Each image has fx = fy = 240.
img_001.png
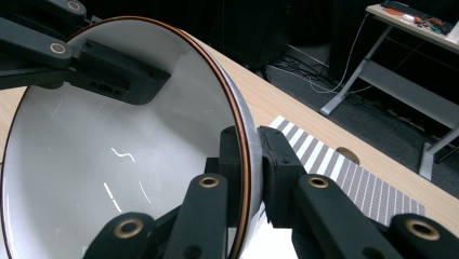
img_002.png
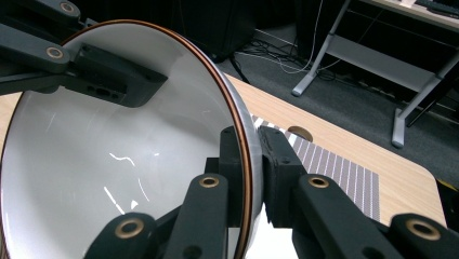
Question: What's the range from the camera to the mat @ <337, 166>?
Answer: 0.398 m

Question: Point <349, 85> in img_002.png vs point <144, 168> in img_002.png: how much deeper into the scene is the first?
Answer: 1.957 m

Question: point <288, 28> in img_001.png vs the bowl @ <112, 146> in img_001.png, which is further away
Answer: point <288, 28> in img_001.png

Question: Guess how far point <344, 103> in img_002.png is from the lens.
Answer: 1.848 m

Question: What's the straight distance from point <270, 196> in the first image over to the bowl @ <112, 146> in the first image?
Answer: 0.106 m

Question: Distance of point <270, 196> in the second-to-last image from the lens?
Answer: 0.073 m

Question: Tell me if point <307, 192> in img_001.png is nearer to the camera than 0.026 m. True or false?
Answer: false

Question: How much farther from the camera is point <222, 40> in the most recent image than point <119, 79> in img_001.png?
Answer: 1.611 m

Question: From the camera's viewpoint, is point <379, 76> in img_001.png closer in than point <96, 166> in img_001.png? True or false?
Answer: false

